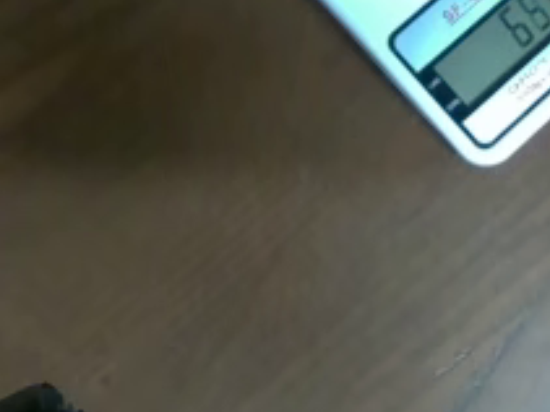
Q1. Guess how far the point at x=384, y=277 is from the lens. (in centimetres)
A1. 32.3 cm.

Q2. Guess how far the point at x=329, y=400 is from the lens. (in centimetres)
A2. 32.3 cm.

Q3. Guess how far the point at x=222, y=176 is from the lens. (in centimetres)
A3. 33.7 cm.

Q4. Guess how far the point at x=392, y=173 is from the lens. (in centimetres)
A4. 32.6 cm.

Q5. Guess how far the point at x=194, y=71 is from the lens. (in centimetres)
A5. 34.2 cm.

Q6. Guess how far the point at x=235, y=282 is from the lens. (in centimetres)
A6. 33.3 cm.

